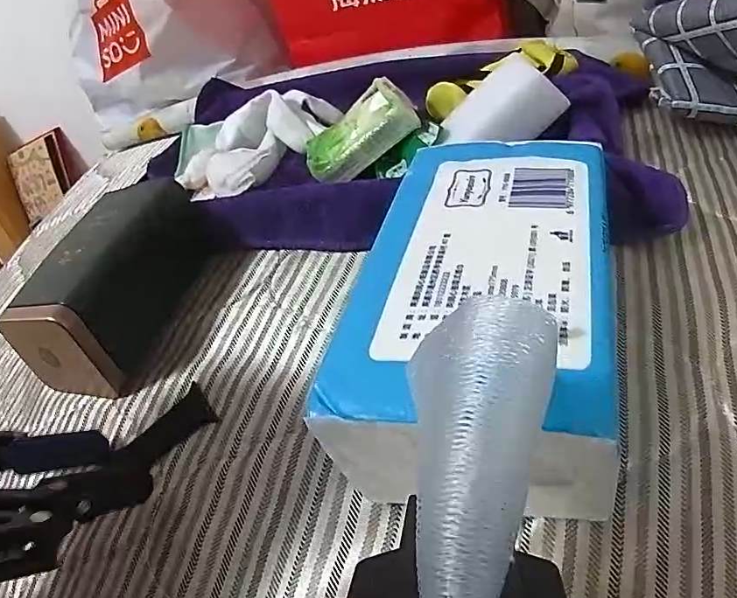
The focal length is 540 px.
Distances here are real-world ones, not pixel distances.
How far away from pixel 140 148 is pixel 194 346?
16.13 inches

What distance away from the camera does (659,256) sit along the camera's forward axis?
240mm

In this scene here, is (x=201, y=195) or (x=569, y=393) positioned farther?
(x=201, y=195)

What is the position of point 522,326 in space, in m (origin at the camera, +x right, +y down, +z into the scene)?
(0.027, 0.005, 0.093)

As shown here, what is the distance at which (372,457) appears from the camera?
0.16 m

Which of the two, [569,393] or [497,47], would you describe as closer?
[569,393]

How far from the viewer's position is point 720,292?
0.692 feet

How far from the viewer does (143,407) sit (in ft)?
0.86

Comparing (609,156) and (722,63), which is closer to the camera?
(609,156)

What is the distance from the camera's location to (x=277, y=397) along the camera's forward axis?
23.8 cm

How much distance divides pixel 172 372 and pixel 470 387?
0.23m

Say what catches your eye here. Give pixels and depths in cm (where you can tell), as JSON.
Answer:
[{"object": "blue tissue pack", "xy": [491, 279], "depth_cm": 16.8}, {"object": "green box", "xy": [113, 295], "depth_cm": 26.8}, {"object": "strap", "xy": [172, 422], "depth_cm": 24.1}, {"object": "purple towel", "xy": [630, 191], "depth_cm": 23.9}, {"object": "clear ridged plastic bag", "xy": [471, 446]}]

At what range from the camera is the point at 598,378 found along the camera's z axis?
131 mm

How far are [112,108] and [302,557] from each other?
612 millimetres

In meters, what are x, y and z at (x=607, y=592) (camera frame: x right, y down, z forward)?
(0.074, 0.092, 0.139)

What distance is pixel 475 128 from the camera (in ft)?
0.93

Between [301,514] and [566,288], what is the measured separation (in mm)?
128

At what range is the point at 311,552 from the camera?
180 mm
